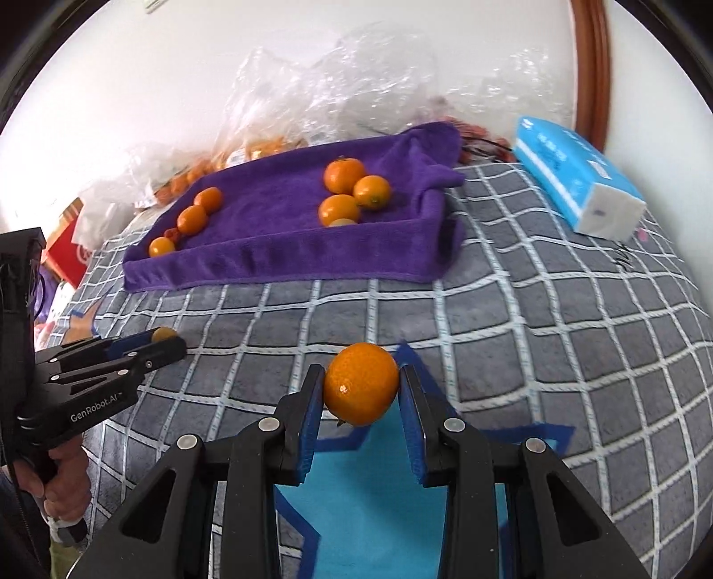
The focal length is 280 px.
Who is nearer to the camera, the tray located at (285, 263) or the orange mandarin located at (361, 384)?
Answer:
Between the tray located at (285, 263) and the orange mandarin located at (361, 384), the one closer to the camera is the orange mandarin.
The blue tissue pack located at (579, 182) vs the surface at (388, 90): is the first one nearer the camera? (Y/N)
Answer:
Y.
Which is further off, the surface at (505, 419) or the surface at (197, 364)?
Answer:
Given the surface at (505, 419) and the surface at (197, 364), the farther one from the lens is the surface at (197, 364).
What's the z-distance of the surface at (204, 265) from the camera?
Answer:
The surface at (204, 265) appears at a camera distance of 20.4 centimetres.
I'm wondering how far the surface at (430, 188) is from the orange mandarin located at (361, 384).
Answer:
In the real scene, the orange mandarin located at (361, 384) and the surface at (430, 188) are separated by 16.0 centimetres, point to point.
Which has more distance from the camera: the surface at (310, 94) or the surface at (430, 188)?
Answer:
Of the two, the surface at (430, 188) and the surface at (310, 94), the farther is the surface at (310, 94).
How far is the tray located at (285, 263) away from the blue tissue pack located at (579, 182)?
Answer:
The vector from the tray located at (285, 263) to the blue tissue pack located at (579, 182) has a length of 25.0 centimetres.
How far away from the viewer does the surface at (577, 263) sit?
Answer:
Relative to the camera, the surface at (577, 263) sits at a depth of 15.7 centimetres.
